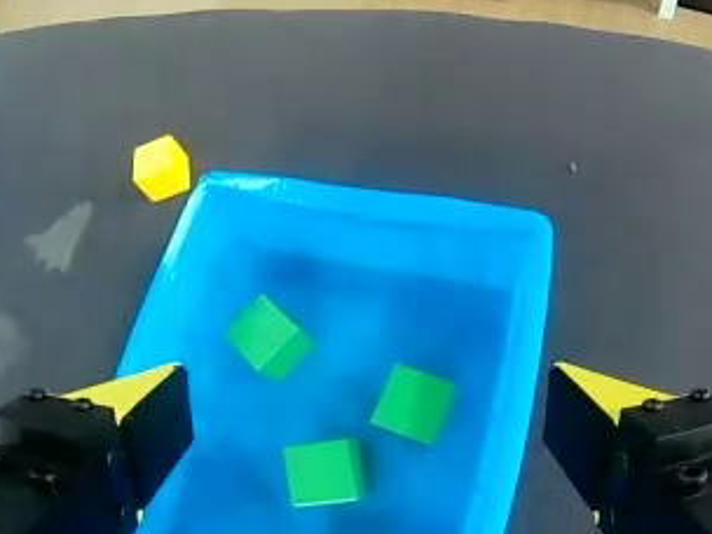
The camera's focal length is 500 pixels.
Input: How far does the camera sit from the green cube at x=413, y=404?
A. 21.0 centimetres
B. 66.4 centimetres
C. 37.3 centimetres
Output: A. 21.0 centimetres
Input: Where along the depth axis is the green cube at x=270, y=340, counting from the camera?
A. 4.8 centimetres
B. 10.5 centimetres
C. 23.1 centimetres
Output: C. 23.1 centimetres
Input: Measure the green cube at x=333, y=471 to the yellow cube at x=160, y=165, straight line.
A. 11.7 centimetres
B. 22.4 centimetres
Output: B. 22.4 centimetres
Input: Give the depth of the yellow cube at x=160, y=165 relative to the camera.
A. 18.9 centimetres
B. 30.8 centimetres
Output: B. 30.8 centimetres
